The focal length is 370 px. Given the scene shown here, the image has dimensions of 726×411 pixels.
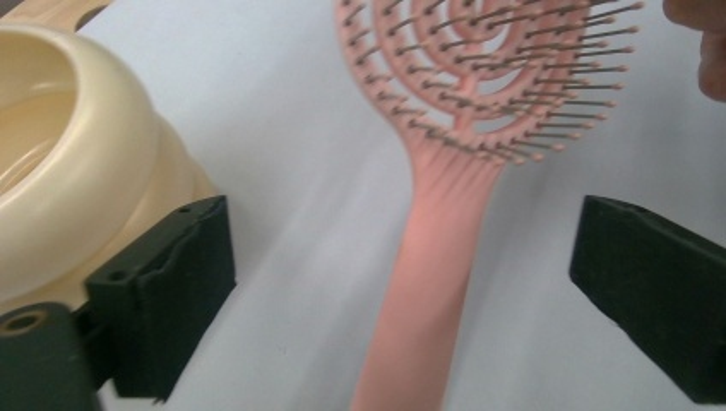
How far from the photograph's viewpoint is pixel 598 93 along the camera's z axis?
9.41 inches

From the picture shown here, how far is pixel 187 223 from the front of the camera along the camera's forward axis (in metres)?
0.078

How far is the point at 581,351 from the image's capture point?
6.87 inches

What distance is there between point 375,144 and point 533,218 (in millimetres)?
99

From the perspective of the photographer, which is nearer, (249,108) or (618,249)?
(618,249)

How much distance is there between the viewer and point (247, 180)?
21.7 cm

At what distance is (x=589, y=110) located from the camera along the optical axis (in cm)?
23.3

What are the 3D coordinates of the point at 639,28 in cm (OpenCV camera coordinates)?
(19.5, -12.5, 26.0)

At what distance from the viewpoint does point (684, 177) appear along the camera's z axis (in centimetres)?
21.3

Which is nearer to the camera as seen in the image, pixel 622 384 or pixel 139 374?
pixel 139 374

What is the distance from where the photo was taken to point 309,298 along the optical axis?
0.613 ft

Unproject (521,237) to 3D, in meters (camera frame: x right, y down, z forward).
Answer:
(0.085, 0.017, 0.199)

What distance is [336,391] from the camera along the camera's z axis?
0.169 metres

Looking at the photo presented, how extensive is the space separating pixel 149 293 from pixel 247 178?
162mm

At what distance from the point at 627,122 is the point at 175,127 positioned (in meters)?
0.283

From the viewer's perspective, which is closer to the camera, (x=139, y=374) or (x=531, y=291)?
(x=139, y=374)

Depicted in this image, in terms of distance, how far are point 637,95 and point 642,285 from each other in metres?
0.219

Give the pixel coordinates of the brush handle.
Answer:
(428,274)
